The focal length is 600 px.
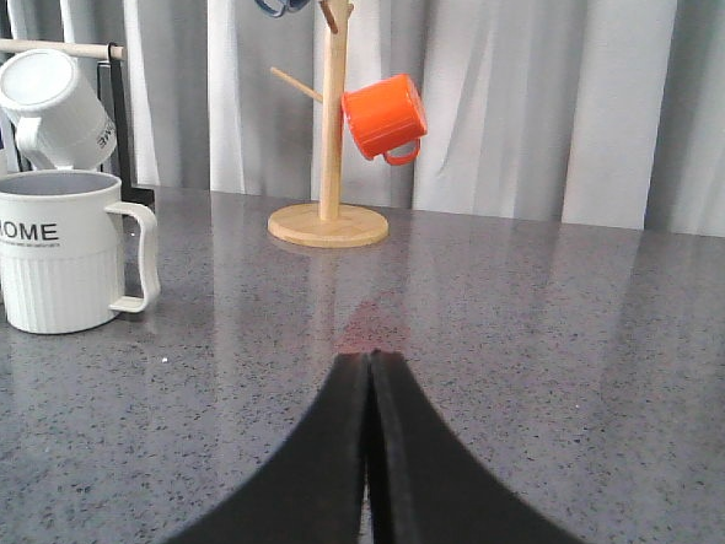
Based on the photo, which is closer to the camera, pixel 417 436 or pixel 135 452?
pixel 417 436

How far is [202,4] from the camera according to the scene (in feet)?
2.468

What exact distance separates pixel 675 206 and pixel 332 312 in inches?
19.04

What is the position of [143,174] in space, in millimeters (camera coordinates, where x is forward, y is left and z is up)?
(824, 298, 132)

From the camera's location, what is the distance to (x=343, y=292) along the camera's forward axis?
0.512 metres

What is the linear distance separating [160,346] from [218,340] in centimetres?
3.8

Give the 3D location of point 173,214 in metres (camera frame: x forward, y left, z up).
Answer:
(0.693, 0.215, 0.066)

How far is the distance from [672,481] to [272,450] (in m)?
0.202

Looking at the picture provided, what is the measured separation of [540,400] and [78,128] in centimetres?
48.9

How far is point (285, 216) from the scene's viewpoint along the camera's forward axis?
66.7cm

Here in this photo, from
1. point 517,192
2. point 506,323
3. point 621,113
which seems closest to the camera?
point 506,323

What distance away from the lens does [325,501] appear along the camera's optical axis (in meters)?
0.068

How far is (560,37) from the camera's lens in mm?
682

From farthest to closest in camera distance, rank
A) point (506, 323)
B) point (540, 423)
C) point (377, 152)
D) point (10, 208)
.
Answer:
point (377, 152) → point (506, 323) → point (10, 208) → point (540, 423)

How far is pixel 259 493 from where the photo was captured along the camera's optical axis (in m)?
0.069

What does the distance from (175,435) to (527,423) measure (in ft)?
0.636

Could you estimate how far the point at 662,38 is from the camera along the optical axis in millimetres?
639

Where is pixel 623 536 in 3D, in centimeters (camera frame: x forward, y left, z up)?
(27.2, -11.5, -11.6)

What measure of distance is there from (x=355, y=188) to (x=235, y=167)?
0.161m

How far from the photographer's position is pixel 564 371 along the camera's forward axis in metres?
0.406

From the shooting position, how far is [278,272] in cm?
54.4

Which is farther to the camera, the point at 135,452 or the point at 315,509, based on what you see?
the point at 135,452
